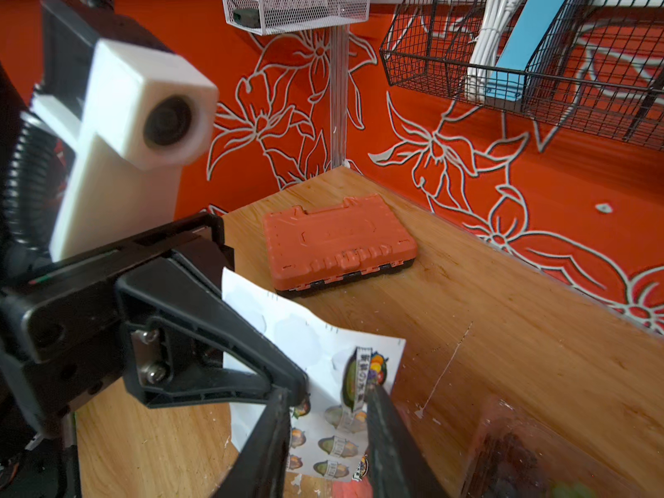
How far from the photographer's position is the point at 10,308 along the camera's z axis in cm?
9.5

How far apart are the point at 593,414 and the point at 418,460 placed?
454 mm

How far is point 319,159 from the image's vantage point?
2.875 feet

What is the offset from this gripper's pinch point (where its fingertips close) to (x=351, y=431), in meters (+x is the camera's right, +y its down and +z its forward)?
(0.008, 0.025, 0.026)

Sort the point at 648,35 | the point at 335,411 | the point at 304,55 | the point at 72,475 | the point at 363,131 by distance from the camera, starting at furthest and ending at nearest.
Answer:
1. the point at 363,131
2. the point at 304,55
3. the point at 648,35
4. the point at 72,475
5. the point at 335,411

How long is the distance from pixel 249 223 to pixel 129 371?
1.783 feet

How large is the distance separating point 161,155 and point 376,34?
0.705 meters

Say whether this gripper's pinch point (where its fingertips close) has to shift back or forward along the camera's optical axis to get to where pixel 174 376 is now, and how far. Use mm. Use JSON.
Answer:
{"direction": "forward", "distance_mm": 39}

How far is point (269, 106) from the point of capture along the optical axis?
68.8 cm

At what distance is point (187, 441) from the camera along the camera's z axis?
0.339m

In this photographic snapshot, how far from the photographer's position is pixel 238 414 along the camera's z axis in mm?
141

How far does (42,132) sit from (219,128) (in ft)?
1.926

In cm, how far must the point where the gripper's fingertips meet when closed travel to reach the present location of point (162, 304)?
7.6

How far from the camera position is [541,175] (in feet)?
1.660

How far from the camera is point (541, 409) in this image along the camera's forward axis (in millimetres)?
364

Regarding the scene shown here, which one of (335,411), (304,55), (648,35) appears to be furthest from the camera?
(304,55)

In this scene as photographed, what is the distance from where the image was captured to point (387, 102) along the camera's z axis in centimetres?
68.9

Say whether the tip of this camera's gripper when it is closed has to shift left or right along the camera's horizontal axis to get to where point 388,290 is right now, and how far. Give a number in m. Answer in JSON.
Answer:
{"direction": "right", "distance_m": 0.102}

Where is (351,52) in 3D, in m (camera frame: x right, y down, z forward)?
(0.051, -0.475, 0.711)

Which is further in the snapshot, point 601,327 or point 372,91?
point 372,91

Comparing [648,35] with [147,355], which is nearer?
[147,355]

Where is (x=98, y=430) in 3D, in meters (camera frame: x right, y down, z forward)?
(-0.290, 0.209, 0.347)

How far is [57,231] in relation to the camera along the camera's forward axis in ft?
0.369

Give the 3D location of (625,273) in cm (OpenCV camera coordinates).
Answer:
(49.3, 3.8, 47.2)

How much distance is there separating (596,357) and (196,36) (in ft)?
2.780

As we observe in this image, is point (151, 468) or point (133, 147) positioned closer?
point (133, 147)

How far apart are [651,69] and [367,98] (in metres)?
0.518
